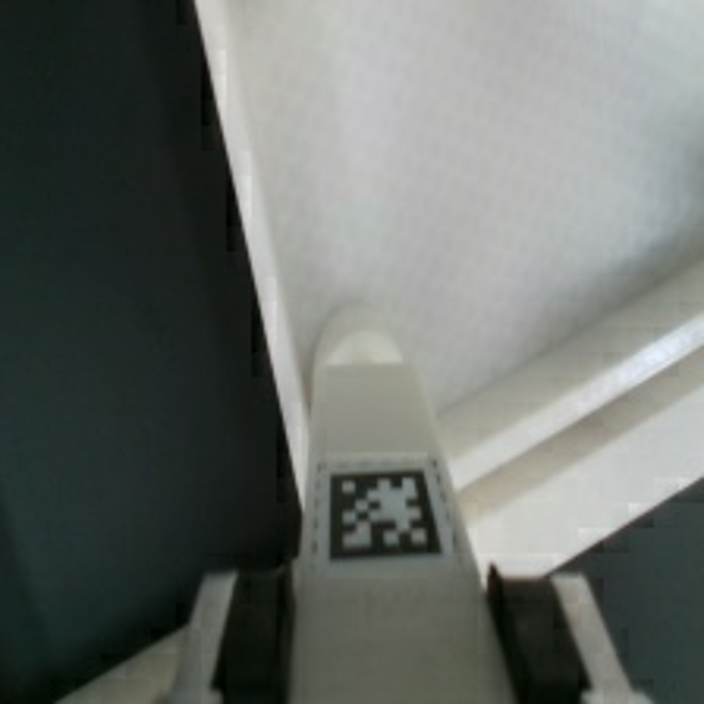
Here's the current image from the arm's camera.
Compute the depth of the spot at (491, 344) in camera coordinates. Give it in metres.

About 0.193 m.

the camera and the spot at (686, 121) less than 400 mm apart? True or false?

True.

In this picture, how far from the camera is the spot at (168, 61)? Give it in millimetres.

About 165 mm.

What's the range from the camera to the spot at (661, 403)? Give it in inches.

About 7.0 in.

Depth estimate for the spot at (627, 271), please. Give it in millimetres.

About 194 mm.

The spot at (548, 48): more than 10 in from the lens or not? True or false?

False.

